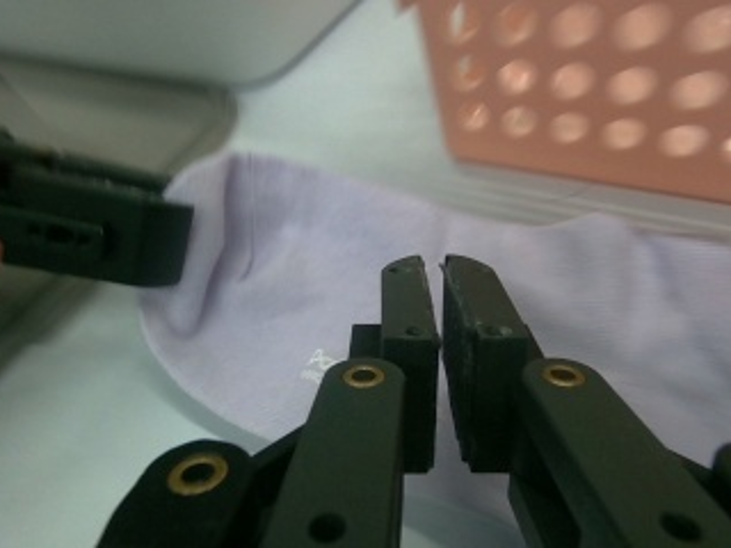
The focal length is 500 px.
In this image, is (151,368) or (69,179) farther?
(151,368)

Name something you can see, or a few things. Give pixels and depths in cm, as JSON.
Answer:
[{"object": "sock", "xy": [288, 284], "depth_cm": 14.6}]

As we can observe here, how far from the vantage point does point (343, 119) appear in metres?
0.211

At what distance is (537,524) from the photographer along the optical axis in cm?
6.3

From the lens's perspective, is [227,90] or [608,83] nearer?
[608,83]

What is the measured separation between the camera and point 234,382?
0.129 m

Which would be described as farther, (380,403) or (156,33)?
(156,33)

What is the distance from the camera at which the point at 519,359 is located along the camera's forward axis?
0.234 feet

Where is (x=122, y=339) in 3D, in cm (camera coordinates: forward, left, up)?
(16.9, 8.0, -2.2)

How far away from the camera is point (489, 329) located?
0.242 feet

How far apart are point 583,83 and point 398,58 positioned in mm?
123

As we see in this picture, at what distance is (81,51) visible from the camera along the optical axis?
0.287m

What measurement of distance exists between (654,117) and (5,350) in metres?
0.215

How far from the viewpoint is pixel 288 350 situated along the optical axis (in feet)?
0.428

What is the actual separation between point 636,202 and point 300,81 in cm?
16.5

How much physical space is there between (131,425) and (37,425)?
34 millimetres

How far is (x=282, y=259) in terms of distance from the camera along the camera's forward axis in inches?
6.01

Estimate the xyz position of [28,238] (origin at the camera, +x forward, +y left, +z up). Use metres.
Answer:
(0.101, 0.066, 0.007)
